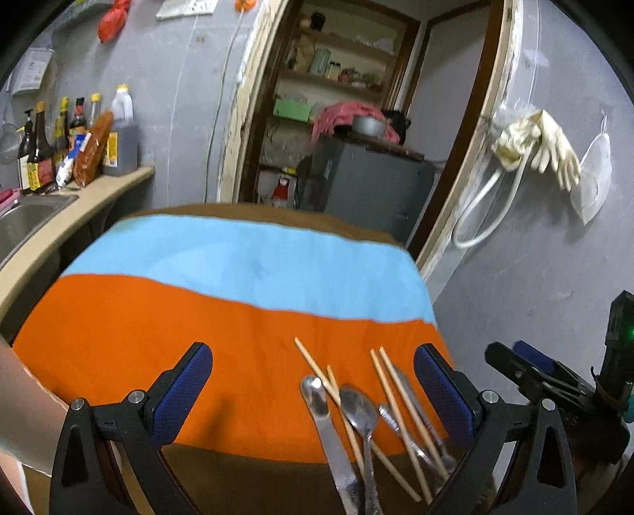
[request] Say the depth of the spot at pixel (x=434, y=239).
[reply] 80.1 centimetres.
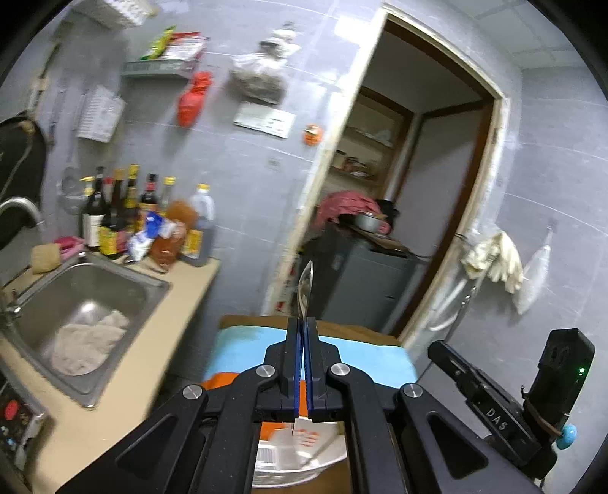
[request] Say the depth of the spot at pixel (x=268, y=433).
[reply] 25.8 centimetres.
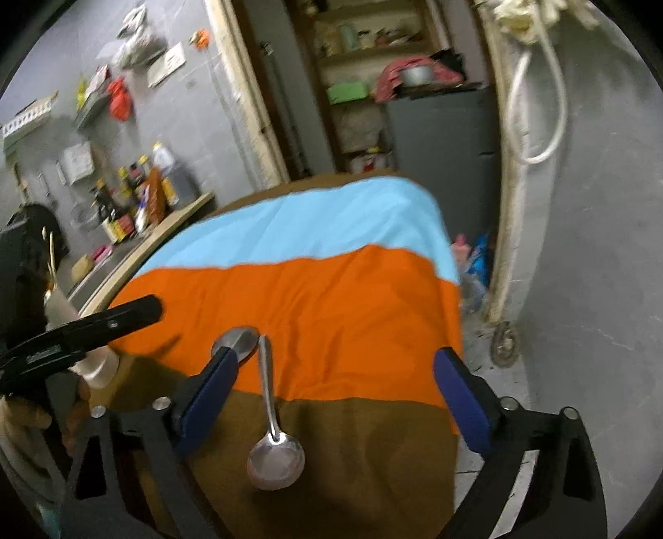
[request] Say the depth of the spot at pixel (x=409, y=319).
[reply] 19.4 centimetres.
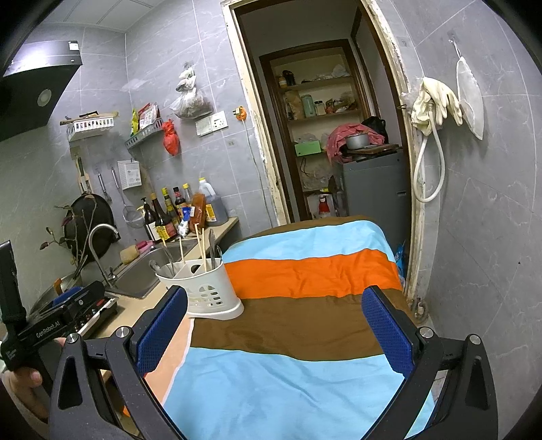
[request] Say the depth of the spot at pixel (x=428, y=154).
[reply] 71.9 centimetres.
